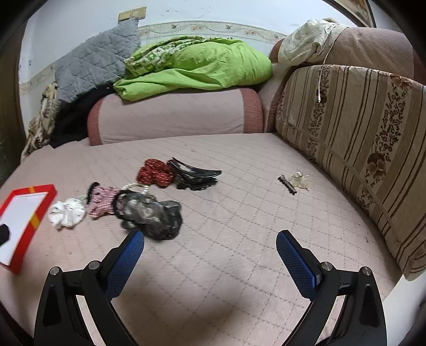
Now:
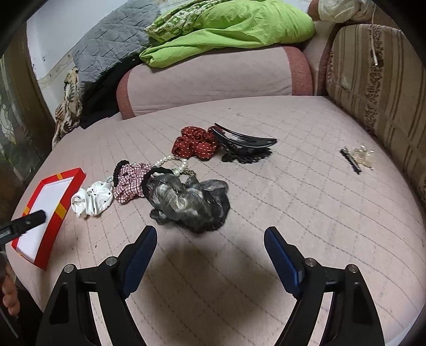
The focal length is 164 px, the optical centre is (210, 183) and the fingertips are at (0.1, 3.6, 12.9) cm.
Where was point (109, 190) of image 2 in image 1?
[82, 207]
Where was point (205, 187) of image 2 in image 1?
[164, 205]
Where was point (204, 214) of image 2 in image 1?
[164, 221]
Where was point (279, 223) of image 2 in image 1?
[222, 233]
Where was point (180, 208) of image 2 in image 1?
[146, 216]
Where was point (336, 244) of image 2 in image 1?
[271, 246]
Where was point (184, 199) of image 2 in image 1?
[150, 209]
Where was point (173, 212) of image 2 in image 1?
[141, 220]
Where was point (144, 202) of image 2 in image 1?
[113, 219]
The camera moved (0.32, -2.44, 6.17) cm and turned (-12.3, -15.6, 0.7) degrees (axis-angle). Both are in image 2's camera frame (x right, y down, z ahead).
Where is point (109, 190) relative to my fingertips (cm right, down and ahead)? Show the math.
Match in image 1: (82, 207)
Lens distortion: too large to triangulate
Depth by eye ≈ 24.8 cm
Right of the camera ≈ -17.6 cm
Down from the camera ≈ 1.3 cm
From the fingertips = (right, down, depth) - fingertips = (-17.6, 1.3, 24.8) - (0.1, 3.6, 12.9) = (-17.7, -2.3, 11.9) cm
Is that point where the fingertips would close? no
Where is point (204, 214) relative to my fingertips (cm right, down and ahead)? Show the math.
Match in image 1: (164, 221)
Lens distortion: too large to triangulate
Depth by eye ≈ 14.9 cm
Right of the camera = (x - centre x) * depth / focal length = (204 - 210) * 14.9 / 164 = -0.5 cm
Down from the camera = (y - centre y) * depth / focal length = (214 - 183) * 14.9 / 164 = 2.8 cm
From the fingertips = (right, down, depth) - fingertips = (-0.5, 2.8, 14.9) - (0.1, 3.6, 12.9) = (-0.6, -0.8, 2.0) cm
Is that point where the fingertips would close? no
